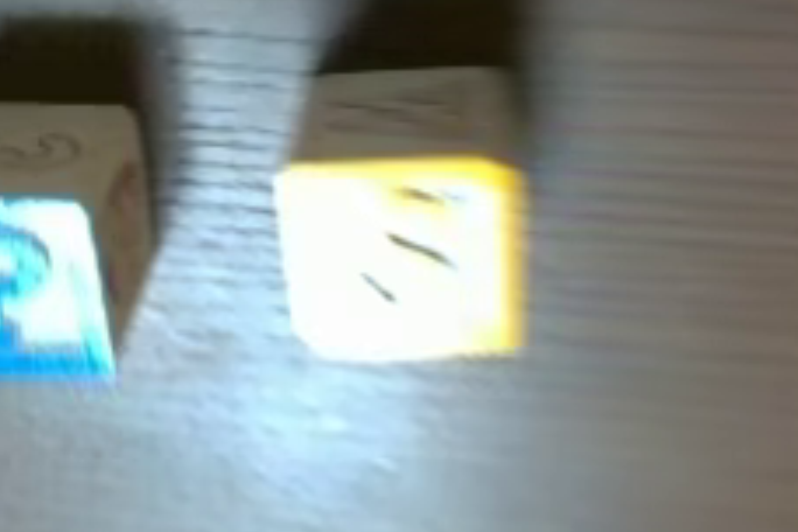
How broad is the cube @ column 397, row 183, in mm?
Approx. 32 mm.
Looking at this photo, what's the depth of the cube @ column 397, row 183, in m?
Approx. 0.147 m.
